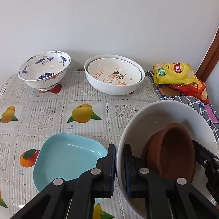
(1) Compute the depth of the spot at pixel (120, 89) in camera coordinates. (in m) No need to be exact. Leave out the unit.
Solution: 0.33
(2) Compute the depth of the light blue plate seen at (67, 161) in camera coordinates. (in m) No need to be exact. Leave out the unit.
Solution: 0.23
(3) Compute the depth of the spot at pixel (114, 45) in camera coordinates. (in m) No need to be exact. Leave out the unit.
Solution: 0.43
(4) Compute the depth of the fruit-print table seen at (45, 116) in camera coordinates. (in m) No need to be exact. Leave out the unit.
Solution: 0.30
